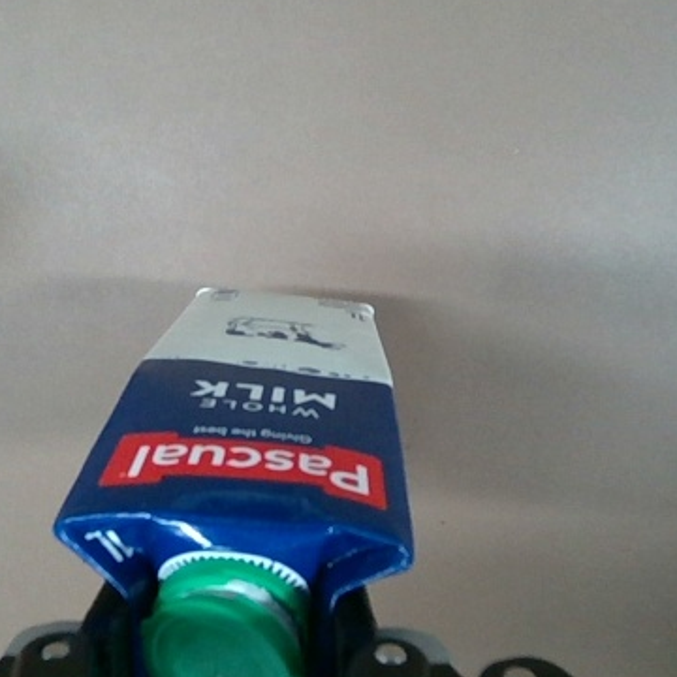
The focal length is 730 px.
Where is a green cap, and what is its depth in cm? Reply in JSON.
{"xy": [226, 623], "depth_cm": 12.3}
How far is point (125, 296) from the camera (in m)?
0.417
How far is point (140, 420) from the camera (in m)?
0.165
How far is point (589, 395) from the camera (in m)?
0.422
